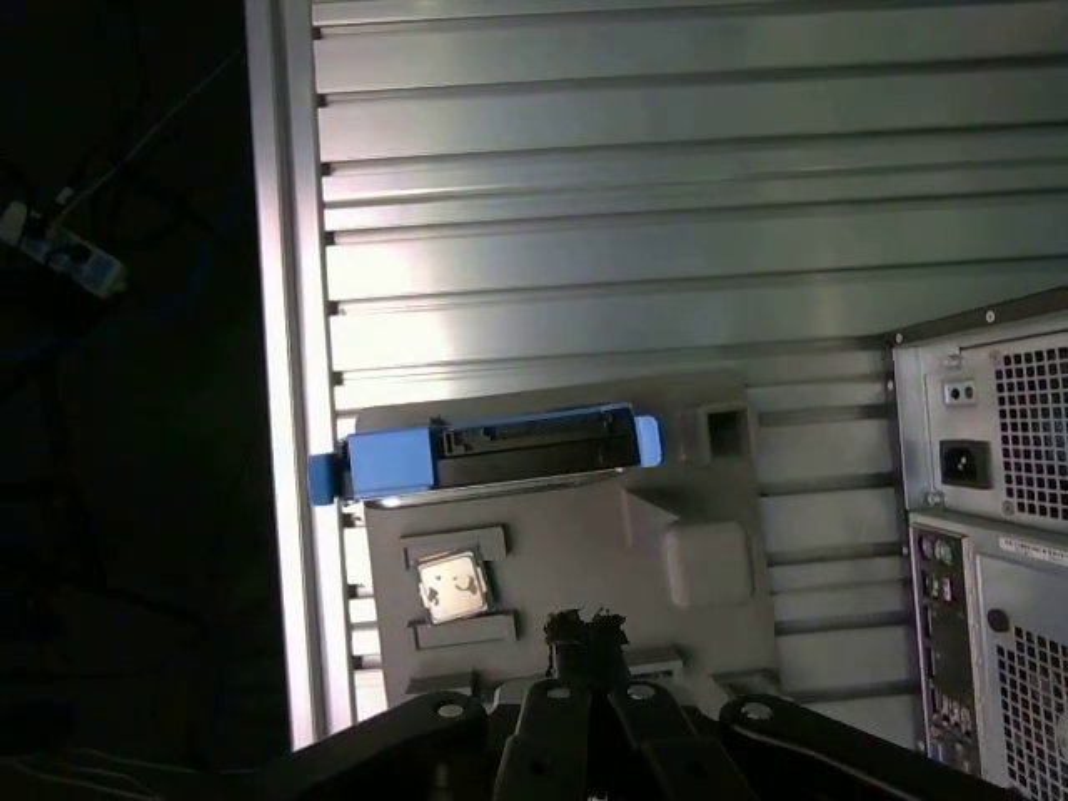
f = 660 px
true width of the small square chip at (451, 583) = 3.6 centimetres.
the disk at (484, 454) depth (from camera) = 21.5 centimetres.
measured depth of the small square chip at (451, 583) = 34.6 centimetres.
